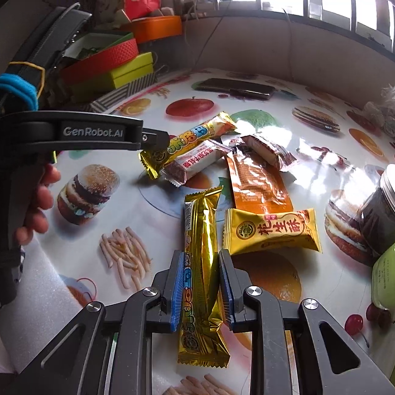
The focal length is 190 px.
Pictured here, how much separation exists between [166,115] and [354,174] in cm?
29.4

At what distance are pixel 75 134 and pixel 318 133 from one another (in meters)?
0.294

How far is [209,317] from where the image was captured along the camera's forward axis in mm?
88

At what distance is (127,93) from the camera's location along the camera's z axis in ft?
1.328

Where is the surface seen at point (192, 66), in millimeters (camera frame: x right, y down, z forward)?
(-17, -446, 520)

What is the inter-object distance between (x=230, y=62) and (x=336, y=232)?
1.858 feet

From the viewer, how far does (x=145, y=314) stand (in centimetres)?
6.3

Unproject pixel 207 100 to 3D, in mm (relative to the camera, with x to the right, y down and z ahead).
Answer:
(18, -182, 315)

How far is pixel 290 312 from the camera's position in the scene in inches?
2.44

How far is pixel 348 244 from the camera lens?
0.401 ft

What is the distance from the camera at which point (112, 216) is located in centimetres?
16.9

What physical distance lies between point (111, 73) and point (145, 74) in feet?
0.365

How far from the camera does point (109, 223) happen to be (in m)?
0.165

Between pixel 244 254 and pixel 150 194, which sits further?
pixel 150 194

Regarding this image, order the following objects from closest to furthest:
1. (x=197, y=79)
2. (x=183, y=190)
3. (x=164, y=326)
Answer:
1. (x=164, y=326)
2. (x=183, y=190)
3. (x=197, y=79)

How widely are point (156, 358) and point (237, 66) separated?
0.660 metres

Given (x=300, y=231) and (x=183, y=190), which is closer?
(x=300, y=231)

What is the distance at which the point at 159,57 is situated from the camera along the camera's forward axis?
46.6 centimetres

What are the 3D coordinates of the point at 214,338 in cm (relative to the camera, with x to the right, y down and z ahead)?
(0.9, 7.7, 8.2)

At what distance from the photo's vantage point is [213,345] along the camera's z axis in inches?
3.14

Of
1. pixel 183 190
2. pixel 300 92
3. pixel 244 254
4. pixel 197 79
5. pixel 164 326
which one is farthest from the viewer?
pixel 197 79

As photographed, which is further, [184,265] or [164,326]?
[184,265]

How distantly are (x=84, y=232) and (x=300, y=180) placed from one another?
227 millimetres
